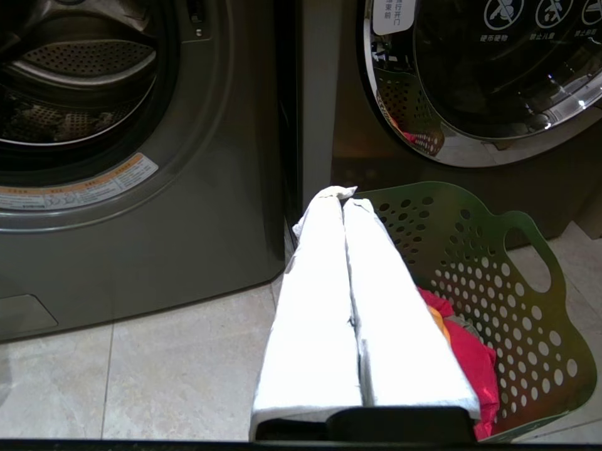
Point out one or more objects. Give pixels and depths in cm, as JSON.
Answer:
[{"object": "basket", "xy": [485, 276], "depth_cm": 66.0}, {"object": "red cloth", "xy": [476, 366], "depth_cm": 63.9}]

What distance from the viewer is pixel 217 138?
24.01 inches

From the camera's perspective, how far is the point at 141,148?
0.62 metres

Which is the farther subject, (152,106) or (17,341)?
(17,341)

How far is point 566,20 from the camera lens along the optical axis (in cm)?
56.9

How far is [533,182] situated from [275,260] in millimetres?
546

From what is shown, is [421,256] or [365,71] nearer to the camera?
[365,71]

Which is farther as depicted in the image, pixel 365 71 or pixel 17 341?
pixel 17 341

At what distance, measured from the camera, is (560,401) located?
48.1 cm

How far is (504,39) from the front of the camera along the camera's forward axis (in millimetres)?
571

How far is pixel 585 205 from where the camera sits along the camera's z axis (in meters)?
1.01

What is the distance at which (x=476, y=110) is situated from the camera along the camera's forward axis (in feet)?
2.11

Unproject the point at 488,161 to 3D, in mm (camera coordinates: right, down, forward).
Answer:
(331, -113, 719)

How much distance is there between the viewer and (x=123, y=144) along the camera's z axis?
0.61m

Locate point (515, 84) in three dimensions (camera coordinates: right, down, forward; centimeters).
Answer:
(33.2, -21.9, 62.7)

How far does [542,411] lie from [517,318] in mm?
128

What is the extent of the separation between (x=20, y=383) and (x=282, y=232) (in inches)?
22.43

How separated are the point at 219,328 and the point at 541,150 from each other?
705mm
